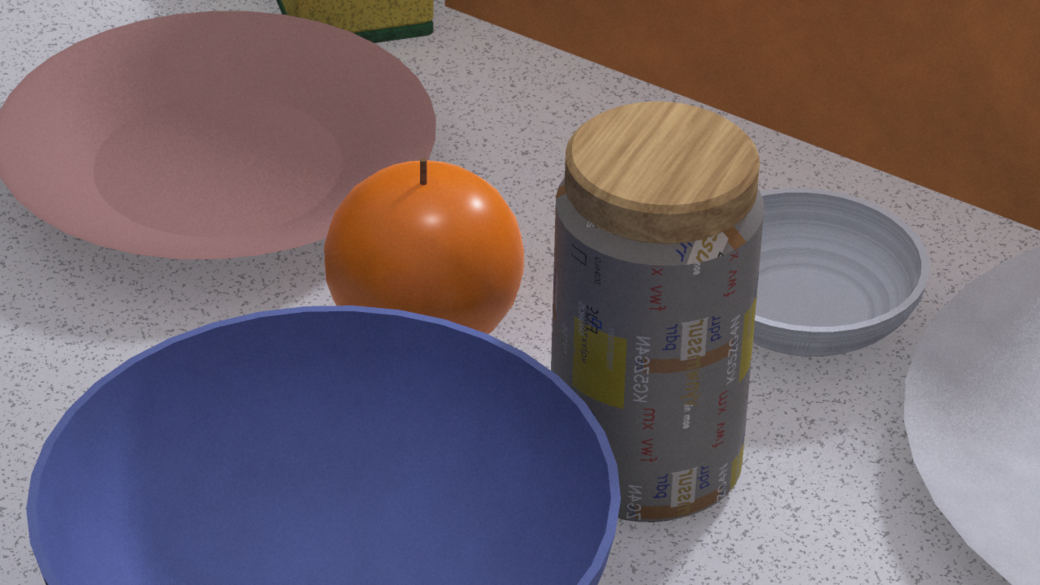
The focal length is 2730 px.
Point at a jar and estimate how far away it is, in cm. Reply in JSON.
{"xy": [660, 297], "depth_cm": 86.1}
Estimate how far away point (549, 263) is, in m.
1.042
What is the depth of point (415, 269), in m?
0.953
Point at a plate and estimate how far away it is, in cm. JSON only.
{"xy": [209, 132], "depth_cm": 110.2}
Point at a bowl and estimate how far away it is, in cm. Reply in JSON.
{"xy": [834, 273], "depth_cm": 103.3}
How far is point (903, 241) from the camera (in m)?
1.018
